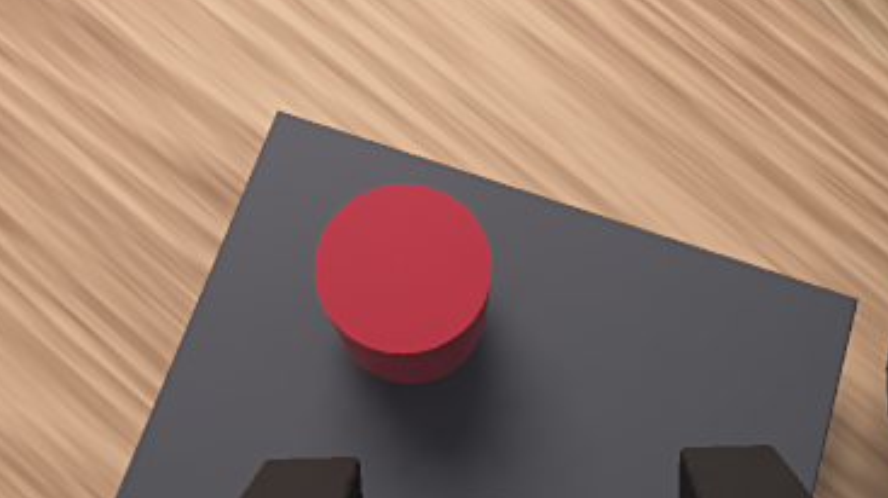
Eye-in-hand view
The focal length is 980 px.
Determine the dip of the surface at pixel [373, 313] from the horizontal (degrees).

0 degrees

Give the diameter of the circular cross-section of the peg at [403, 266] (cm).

2.2 cm

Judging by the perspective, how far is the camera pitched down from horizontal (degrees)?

74 degrees

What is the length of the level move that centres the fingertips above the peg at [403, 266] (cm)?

3.4 cm

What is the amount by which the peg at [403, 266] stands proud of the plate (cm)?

2.4 cm

